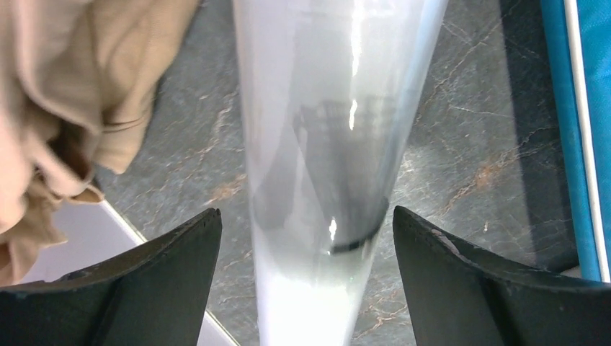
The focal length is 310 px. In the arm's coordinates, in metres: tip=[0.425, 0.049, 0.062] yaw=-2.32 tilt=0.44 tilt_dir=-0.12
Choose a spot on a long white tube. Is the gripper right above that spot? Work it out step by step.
Long white tube: at (591, 174)
Where the gripper would land: (306, 212)
Gap right in the image: about 0.114 m
Gap up in the image: about 0.028 m
Image right, in the arm's axes = (cos(yaw), sin(yaw)) = (cos(-2.32), sin(-2.32)) = (-0.681, -0.732)
Image up, in the arm's axes = (-sin(yaw), cos(yaw)) = (0.732, -0.681)
Move = gap right * image right + gap up * image up = 0.114 * (-0.681, -0.732) + 0.028 * (0.732, -0.681) = (-0.057, -0.103) m
New position = tip + move = (0.425, 0.049) + (-0.057, -0.103) = (0.368, -0.054) m
Distance to move = sqrt((-0.057)^2 + (-0.103)^2) = 0.118 m
Lined up (within 0.02 m)? 0.118 >= 0.02, so no
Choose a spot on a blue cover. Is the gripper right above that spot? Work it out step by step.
Blue cover: at (560, 70)
Where the gripper would land: (306, 212)
Gap right in the image: about 0.091 m
Gap up in the image: about 0.067 m
Image right, in the arm's axes = (cos(yaw), sin(yaw)) = (cos(-2.32), sin(-2.32)) = (-0.681, -0.732)
Image up, in the arm's axes = (-sin(yaw), cos(yaw)) = (0.732, -0.681)
Move = gap right * image right + gap up * image up = 0.091 * (-0.681, -0.732) + 0.067 * (0.732, -0.681) = (-0.013, -0.112) m
New position = tip + move = (0.425, 0.049) + (-0.013, -0.112) = (0.412, -0.063) m
Distance to move = sqrt((-0.013)^2 + (-0.112)^2) = 0.113 m
Lined up (within 0.02 m)? 0.113 >= 0.02, so no
